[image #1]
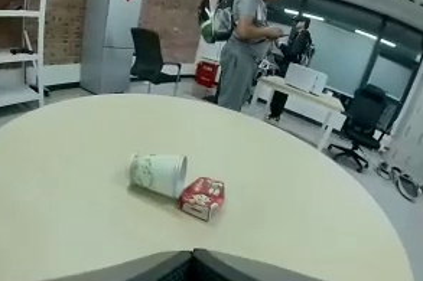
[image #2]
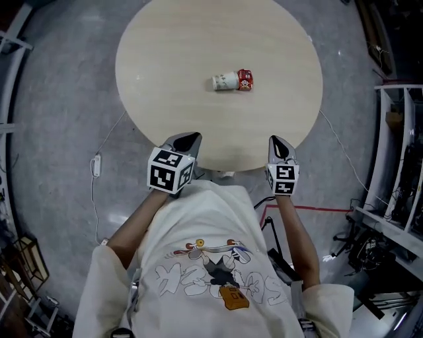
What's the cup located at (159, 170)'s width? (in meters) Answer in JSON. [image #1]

{"answer_m": 0.064}

